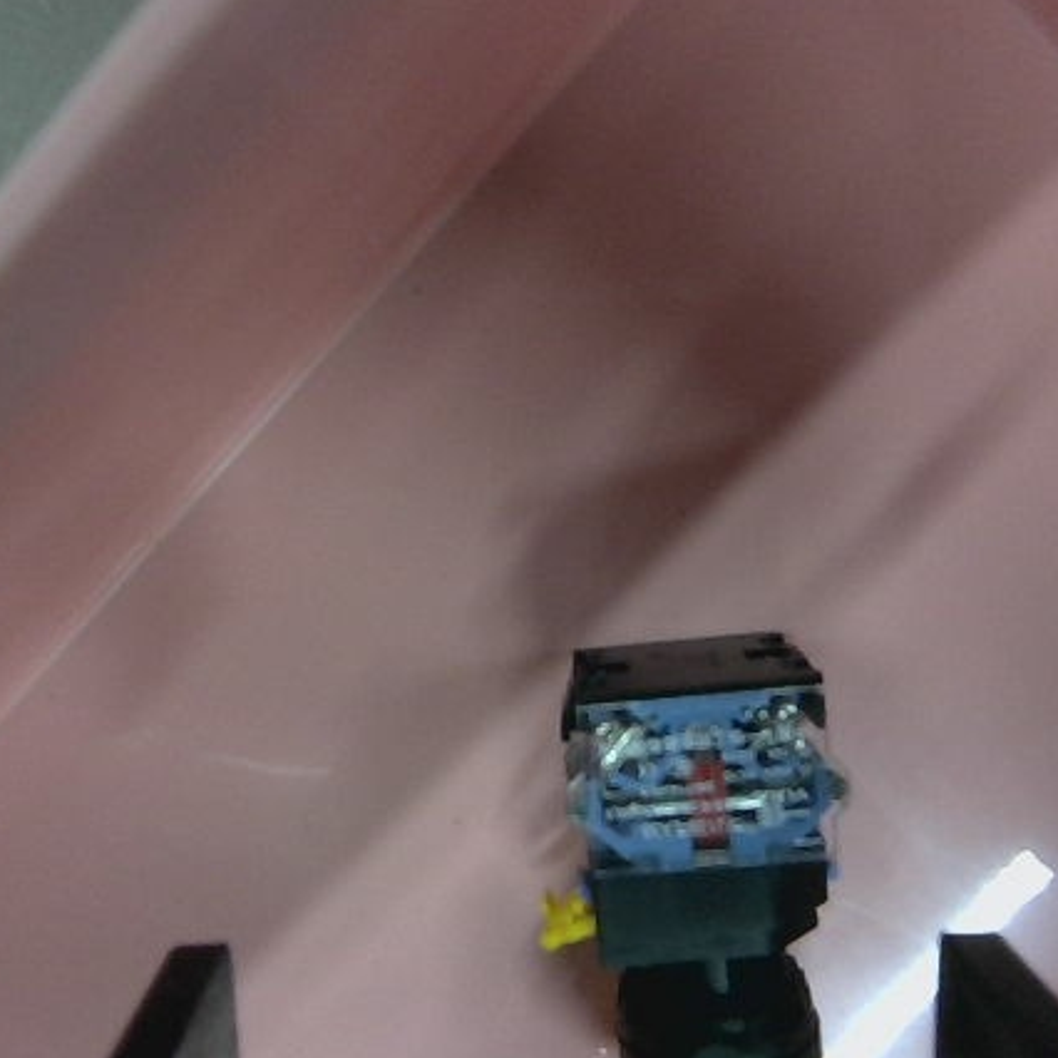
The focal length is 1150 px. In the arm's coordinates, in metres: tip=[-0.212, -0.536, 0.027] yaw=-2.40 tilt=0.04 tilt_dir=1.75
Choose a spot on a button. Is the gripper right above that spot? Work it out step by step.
Button: at (699, 882)
Going straight down, the gripper lands at: (574, 939)
Offset right in the image ≈ 0.016 m
Offset up in the image ≈ 0.015 m
Image right, in the arm's axes = (cos(yaw), sin(yaw)) = (cos(-2.40), sin(-2.40)) = (-0.737, -0.675)
Image up, in the arm's axes = (-sin(yaw), cos(yaw)) = (0.675, -0.737)
Move = offset right × image right + offset up × image up = 0.016 × (-0.737, -0.675) + 0.015 × (0.675, -0.737) = (-0.002, -0.022) m
New position = tip + move = (-0.212, -0.536) + (-0.002, -0.022) = (-0.214, -0.558) m
Distance to move = √((-0.002)² + (-0.022)²) = 0.022 m
Lined up (within 0.02 m)? 0.022 ≥ 0.02, so no
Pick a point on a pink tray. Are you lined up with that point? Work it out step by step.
Pink tray: at (192, 324)
Going straight down, the gripper lands at: (574, 939)
Offset right in the image ≈ -0.039 m
Offset up in the image ≈ 0.087 m
Image right, in the arm's axes = (cos(yaw), sin(yaw)) = (cos(-2.40), sin(-2.40)) = (-0.737, -0.675)
Image up, in the arm's axes = (-sin(yaw), cos(yaw)) = (0.675, -0.737)
Move = offset right × image right + offset up × image up = -0.039 × (-0.737, -0.675) + 0.087 × (0.675, -0.737) = (0.087, -0.038) m
New position = tip + move = (-0.212, -0.536) + (0.087, -0.038) = (-0.125, -0.574) m
Distance to move = √(0.087² + (-0.038)²) = 0.095 m
Lined up (within 0.02 m)? 0.095 ≥ 0.02, so no
